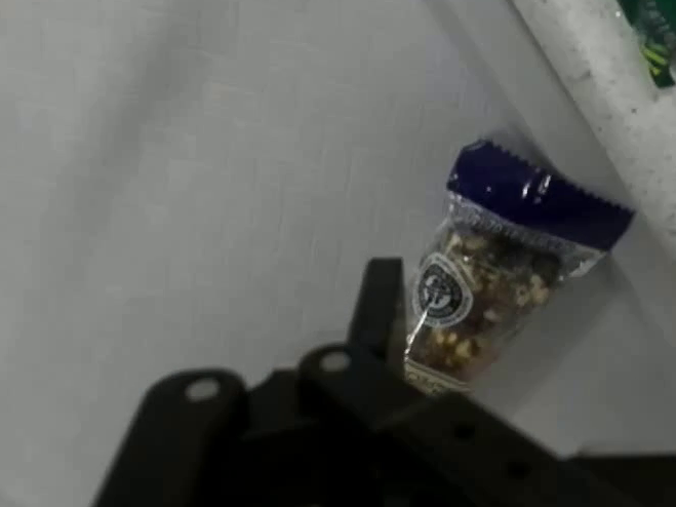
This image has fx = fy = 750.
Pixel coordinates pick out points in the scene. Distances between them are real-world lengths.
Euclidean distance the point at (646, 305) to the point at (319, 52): 4 inches
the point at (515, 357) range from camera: 9 inches
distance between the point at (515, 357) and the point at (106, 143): 5 inches
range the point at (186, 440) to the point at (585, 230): 5 inches
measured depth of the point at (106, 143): 9 inches
